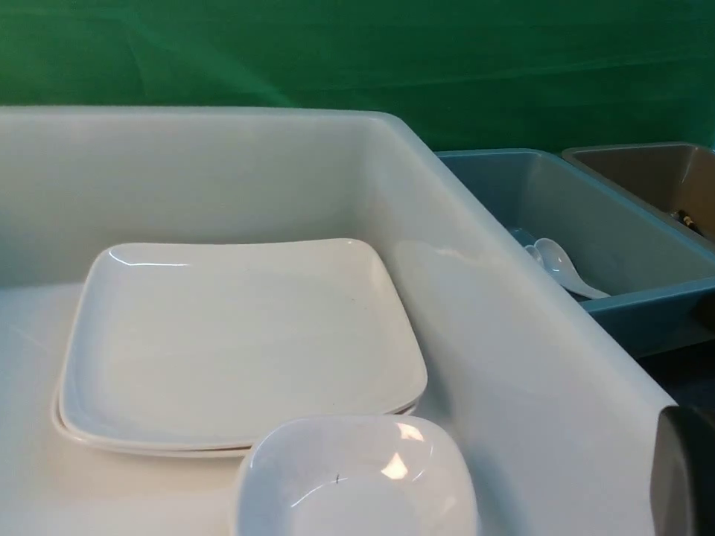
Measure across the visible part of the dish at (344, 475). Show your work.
Physical size: about 12.5 cm
Opposite edges: (237, 475), (468, 475)
Size in pixels = 468 - 237 = 231 px
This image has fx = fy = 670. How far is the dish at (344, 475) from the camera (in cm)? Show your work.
Distance = focal length * physical size / size in pixels = 670 * 12.5 / 231 = 36.3 cm
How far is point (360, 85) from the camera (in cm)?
64.0
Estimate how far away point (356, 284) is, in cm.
56.9
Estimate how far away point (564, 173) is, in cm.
72.8
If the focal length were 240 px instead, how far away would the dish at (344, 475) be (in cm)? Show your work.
Distance = focal length * physical size / size in pixels = 240 * 12.5 / 231 = 13.0 cm
